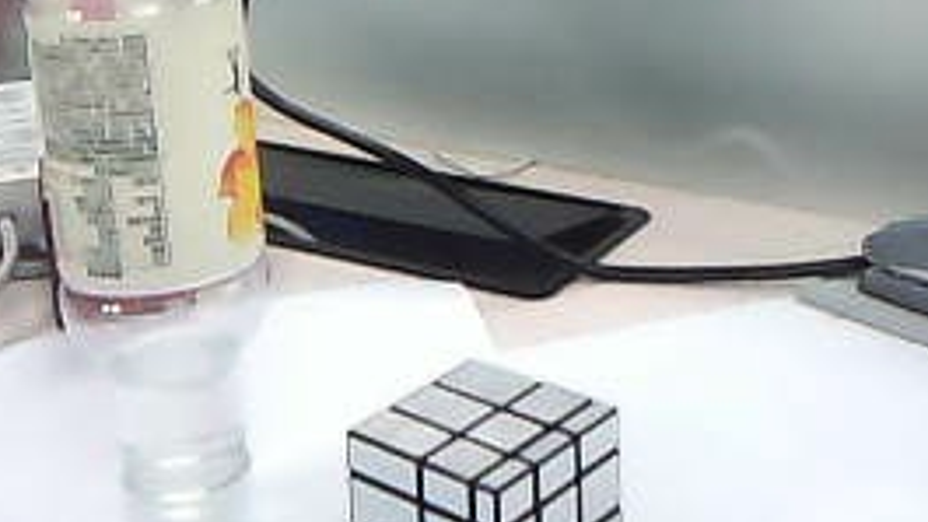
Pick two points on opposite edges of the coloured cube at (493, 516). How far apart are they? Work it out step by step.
Physical size ≈ 7.7 cm
Edge pixels: (350, 521), (616, 512)
Apparent size = √((616 - 350)² + (521 - 512)²) = 266 px
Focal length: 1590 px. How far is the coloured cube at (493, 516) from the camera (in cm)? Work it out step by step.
Distance = focal length · physical size / apparent size = 1590 · 7.7 / 266 = 46.0 cm
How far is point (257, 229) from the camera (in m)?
0.50
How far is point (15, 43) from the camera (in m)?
1.02
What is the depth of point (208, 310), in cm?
48.1
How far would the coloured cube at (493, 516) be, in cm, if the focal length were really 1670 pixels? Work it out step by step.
Distance = focal length · physical size / apparent size = 1670 · 7.7 / 266 = 48.3 cm
